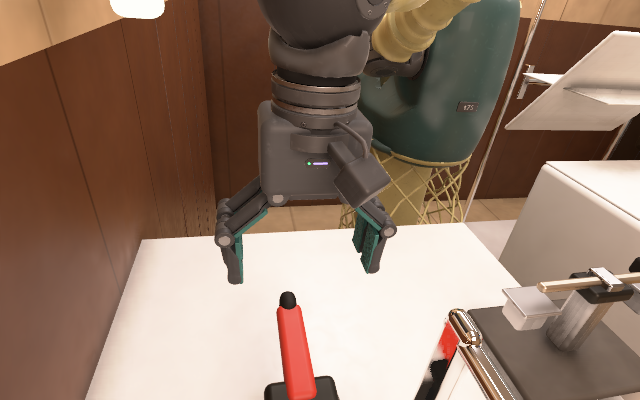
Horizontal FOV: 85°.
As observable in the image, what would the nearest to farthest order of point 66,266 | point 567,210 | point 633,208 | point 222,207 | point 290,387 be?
1. point 222,207
2. point 290,387
3. point 66,266
4. point 633,208
5. point 567,210

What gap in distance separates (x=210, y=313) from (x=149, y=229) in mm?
282

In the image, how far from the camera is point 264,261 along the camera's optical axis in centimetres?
64.3

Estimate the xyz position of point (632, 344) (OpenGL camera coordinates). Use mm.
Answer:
(875, -405, -980)

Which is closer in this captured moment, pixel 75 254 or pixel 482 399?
pixel 75 254

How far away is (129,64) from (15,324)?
1.596 ft

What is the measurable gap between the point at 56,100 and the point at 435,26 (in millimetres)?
695

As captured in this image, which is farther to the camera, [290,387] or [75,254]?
[75,254]

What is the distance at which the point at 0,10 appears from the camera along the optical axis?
292 millimetres

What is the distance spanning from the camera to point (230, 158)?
86.17 inches

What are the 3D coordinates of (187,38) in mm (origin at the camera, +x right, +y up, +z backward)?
(-505, 616, -1335)

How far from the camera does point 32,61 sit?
335 mm

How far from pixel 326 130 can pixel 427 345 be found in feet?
1.358

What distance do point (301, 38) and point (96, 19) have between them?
1.436 feet

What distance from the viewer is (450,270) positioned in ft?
2.180

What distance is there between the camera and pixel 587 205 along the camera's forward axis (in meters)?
1.095

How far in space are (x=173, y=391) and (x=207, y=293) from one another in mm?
160

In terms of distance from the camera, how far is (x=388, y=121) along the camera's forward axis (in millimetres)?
1078

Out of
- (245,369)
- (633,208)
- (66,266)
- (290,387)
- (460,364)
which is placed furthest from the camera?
(633,208)

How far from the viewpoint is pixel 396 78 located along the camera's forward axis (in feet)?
3.640

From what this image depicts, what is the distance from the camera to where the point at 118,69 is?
56.9 cm

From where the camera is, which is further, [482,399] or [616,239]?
[616,239]

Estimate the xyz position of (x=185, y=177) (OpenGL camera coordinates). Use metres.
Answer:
(-0.453, 0.076, -1.180)
